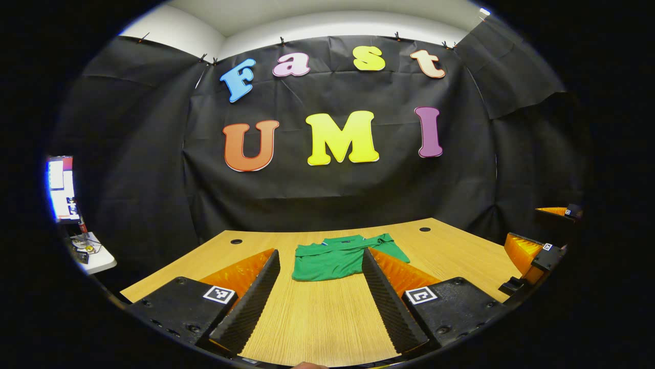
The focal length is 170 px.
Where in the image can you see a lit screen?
(61, 188)

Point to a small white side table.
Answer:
(97, 259)

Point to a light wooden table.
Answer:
(322, 318)

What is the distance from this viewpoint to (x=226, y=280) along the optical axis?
2.94 inches

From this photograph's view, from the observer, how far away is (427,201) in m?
0.75

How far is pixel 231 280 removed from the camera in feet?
0.25

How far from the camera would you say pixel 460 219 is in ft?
2.20

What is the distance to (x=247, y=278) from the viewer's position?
8.3 cm

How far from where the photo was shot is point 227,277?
0.08m
